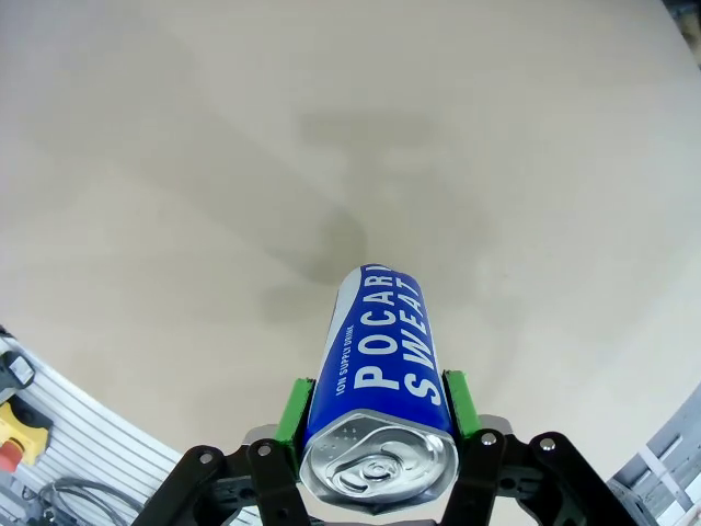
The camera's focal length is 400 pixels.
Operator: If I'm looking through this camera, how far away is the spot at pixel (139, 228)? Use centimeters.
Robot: 23.9
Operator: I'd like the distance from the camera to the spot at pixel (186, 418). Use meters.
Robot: 0.295
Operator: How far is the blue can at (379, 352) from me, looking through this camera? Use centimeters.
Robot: 12.4
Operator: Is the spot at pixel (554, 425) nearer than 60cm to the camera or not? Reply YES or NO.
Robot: YES
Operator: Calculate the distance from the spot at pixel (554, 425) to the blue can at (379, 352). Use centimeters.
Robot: 32.7
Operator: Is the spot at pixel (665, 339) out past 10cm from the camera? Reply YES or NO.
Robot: YES
